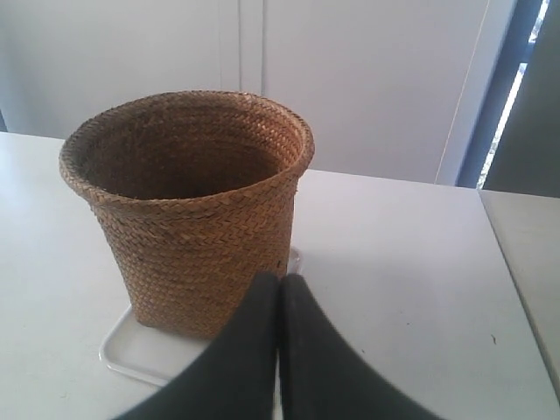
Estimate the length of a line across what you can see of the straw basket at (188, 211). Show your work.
Actual size ≈ 24.1 cm
Edges: (111, 249), (313, 143)
Size in the image = √((313 - 111)² + (249 - 143)²) = 228 px
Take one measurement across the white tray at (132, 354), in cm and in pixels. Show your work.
Actual size ≈ 6.4 cm
Edges: (138, 379), (160, 330)
Size in the image = √((160 - 138)² + (379 - 330)²) = 54 px
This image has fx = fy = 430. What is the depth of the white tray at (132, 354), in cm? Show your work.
Depth = focal length · actual size / size in the image = 430 · 6.4 / 54 = 51.0 cm
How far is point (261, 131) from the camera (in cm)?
57.1
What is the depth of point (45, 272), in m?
0.62
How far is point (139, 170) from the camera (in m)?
0.57
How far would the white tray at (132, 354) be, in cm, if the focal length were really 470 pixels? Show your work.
Depth = focal length · actual size / size in the image = 470 · 6.4 / 54 = 55.7 cm
